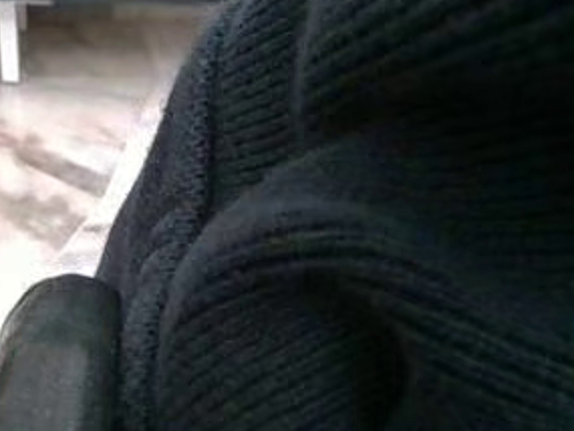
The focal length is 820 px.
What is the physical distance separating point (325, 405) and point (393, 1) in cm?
2.9

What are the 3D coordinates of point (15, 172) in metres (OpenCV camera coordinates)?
(-0.445, -0.070, 1.296)

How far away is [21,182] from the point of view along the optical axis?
128.0 centimetres

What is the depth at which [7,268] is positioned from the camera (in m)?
1.122

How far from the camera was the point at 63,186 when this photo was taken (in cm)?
128.7

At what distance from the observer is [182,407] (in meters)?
0.059

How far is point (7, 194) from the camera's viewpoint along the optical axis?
1248mm

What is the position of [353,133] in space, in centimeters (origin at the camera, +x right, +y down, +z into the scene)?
(0.5, -0.6, 6.1)

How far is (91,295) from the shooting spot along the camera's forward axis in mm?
80

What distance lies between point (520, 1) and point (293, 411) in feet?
0.104

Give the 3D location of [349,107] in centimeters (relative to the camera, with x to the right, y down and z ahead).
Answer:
(0.4, -0.8, 6.1)

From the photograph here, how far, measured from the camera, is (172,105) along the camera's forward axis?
83mm

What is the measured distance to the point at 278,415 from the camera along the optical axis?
2.23 inches

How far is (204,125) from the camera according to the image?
7.5cm
